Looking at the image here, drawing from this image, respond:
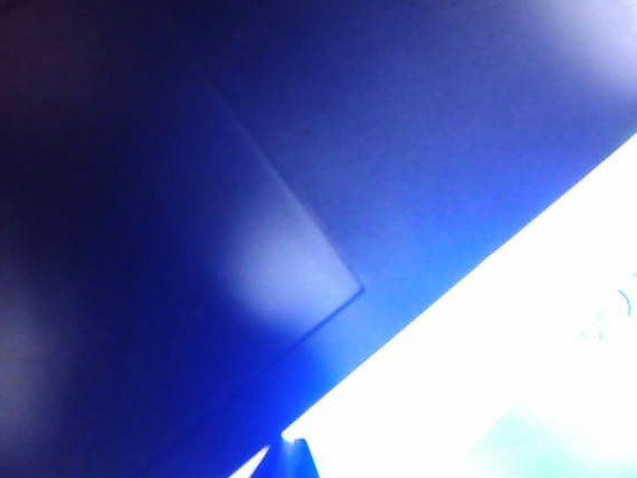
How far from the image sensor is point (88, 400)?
89mm

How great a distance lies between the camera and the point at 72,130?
3.35 inches

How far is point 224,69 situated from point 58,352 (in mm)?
55

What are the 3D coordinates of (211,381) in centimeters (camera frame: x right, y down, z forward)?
(-1.9, 2.5, 9.2)

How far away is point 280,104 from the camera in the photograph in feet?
0.30

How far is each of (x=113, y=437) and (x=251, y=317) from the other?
0.03 metres

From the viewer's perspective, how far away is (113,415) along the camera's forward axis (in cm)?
8.9

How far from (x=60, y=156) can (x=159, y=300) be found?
28mm

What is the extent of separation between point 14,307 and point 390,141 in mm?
70

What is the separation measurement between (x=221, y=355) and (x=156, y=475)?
0.076 feet

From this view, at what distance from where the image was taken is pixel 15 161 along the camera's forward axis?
84 mm

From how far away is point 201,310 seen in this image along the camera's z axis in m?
0.09

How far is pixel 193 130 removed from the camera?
88 millimetres

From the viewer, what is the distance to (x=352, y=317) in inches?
3.80

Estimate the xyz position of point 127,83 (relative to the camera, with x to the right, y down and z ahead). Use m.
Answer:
(-0.031, -0.025, 0.086)

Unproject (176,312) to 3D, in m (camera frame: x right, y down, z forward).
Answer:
(-0.025, 0.013, 0.090)

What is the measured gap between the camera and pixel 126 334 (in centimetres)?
8.9
